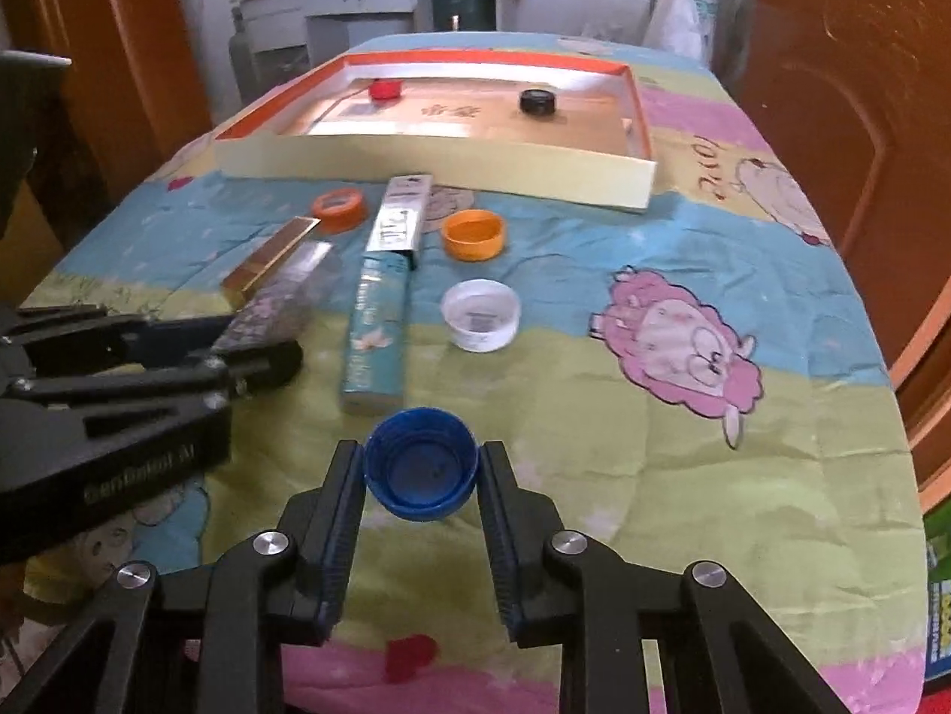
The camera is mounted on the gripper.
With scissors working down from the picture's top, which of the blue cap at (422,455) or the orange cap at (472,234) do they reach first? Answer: the orange cap
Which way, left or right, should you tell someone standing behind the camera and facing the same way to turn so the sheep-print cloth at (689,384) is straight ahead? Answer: right
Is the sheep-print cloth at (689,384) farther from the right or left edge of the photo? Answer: left
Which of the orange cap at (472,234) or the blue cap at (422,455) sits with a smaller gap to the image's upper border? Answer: the orange cap
